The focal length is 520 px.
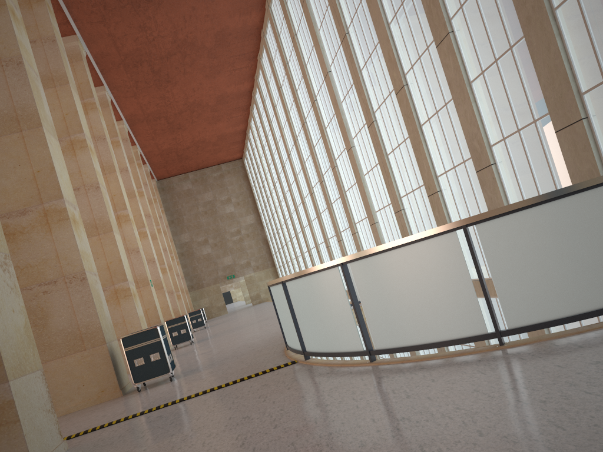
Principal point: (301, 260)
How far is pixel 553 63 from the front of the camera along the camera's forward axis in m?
10.0

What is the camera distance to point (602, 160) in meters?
9.70

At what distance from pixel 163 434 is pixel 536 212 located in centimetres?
615

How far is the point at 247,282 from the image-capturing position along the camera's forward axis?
6192 cm

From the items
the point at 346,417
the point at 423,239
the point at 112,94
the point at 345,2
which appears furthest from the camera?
the point at 112,94

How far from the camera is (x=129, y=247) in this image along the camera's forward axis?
88.9ft

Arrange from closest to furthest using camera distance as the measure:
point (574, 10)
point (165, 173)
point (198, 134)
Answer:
point (574, 10) < point (198, 134) < point (165, 173)

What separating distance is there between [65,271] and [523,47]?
12.4 m

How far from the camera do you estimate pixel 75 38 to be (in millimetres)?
27448

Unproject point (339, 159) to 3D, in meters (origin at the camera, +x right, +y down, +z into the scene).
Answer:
(1.86, -4.95, 25.54)

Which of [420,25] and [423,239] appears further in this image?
[420,25]

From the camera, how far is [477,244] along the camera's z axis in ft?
49.5

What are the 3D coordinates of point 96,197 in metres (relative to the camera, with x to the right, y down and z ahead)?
(-8.13, -2.49, 20.70)

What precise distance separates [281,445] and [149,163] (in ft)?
170

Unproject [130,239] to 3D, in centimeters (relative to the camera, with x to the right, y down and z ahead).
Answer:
(-892, -106, 2716)

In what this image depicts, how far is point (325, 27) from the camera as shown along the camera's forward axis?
72.6 ft

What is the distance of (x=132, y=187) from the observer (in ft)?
111

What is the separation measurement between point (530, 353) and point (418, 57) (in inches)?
453

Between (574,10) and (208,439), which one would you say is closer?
(208,439)

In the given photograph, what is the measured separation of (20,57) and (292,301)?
1067 cm

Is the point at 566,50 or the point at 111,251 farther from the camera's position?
the point at 111,251

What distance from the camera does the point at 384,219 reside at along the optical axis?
21.9 metres

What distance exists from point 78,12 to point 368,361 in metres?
25.2
